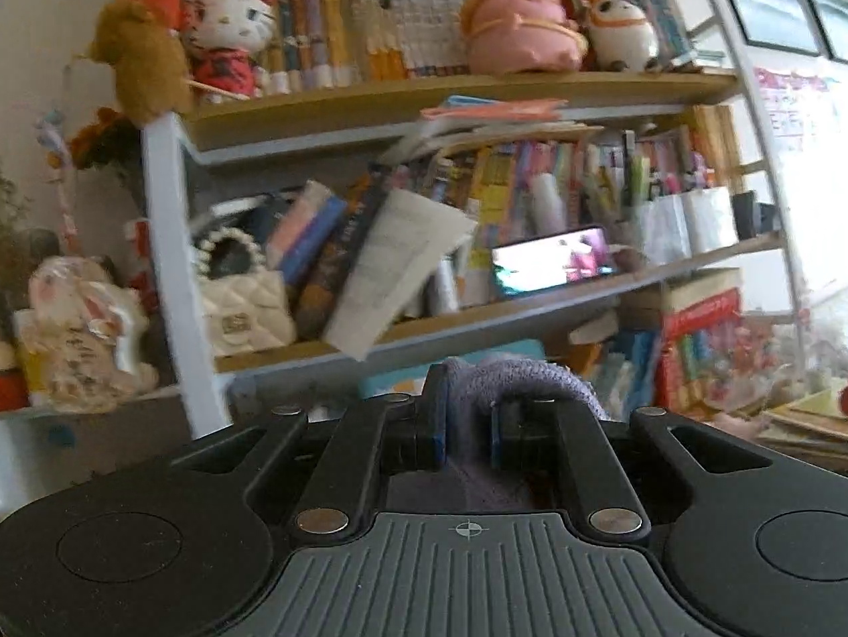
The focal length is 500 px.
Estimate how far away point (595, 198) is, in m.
0.703
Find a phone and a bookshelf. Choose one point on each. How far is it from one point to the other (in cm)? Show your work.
Phone: pixel (571, 257), depth ≈ 64.0 cm
Bookshelf: pixel (229, 145), depth ≈ 60.0 cm
Gap across the image ≈ 47.4 cm
Depth gap = 64.0 - 60.0 = 4.0 cm
Straight-line distance = √(gap across the image² + depth gap²) = √(47.4² + 4.0²) = 47.6 cm
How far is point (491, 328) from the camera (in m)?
0.695
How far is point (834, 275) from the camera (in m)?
1.198
